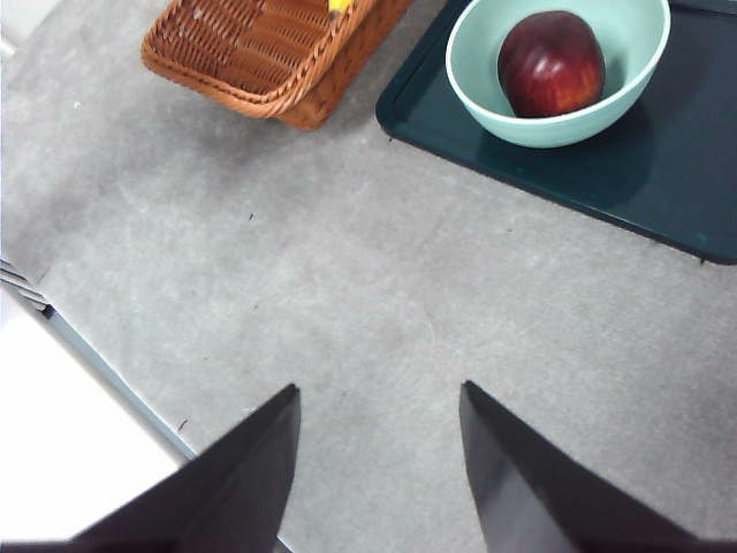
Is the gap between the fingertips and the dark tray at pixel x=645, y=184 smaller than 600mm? yes
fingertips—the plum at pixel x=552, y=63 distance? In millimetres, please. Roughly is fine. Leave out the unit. 238
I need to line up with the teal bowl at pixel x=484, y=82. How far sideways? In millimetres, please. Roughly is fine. right: 68
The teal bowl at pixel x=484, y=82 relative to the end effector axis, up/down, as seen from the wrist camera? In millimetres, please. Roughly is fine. up: 66
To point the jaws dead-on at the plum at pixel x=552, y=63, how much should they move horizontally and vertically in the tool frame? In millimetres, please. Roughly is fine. right: 95, up: 76
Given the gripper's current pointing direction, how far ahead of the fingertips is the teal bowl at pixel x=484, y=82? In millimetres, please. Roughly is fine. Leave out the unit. 255
